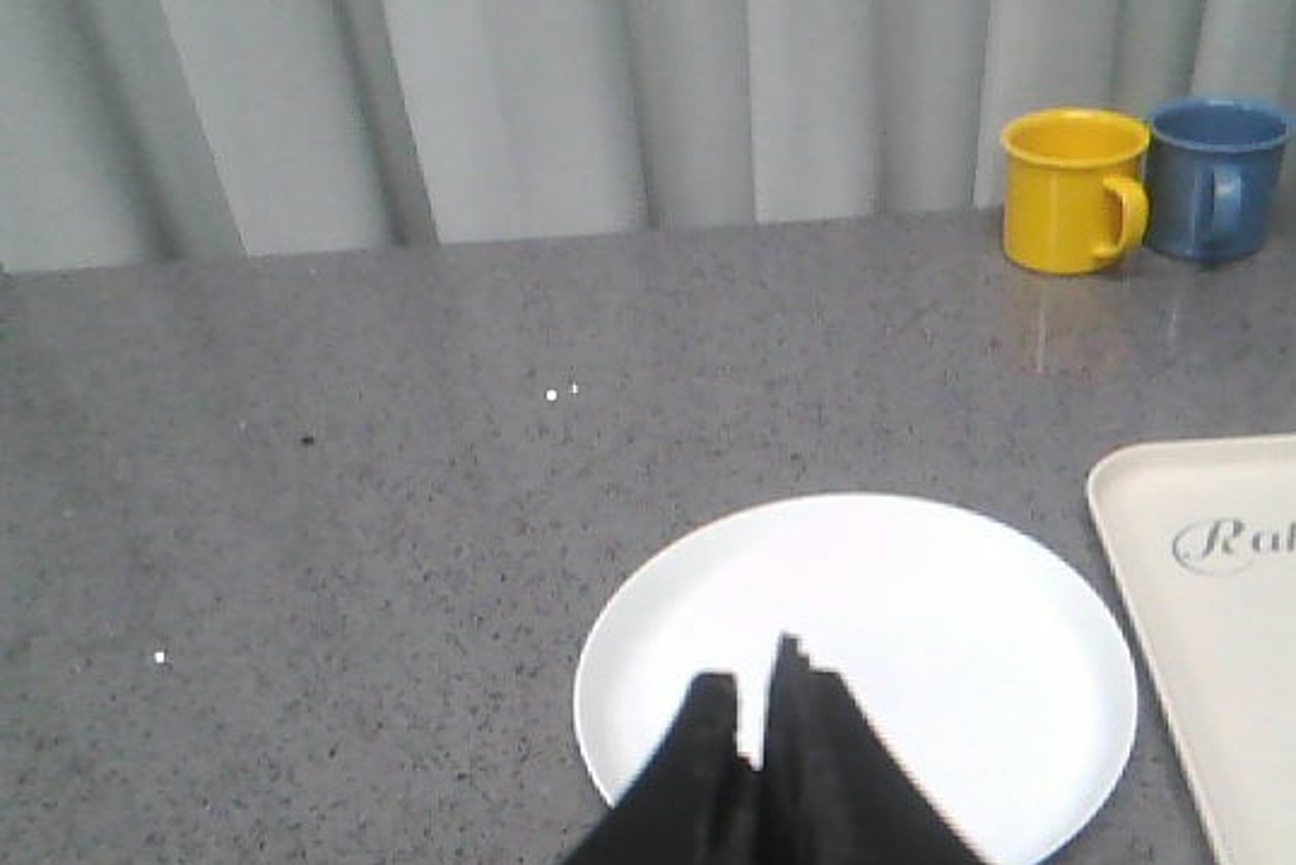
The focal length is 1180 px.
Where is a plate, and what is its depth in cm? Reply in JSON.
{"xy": [981, 658], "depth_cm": 41.7}
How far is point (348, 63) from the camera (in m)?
0.670
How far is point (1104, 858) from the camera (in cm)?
35.0
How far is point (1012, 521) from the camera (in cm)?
47.7
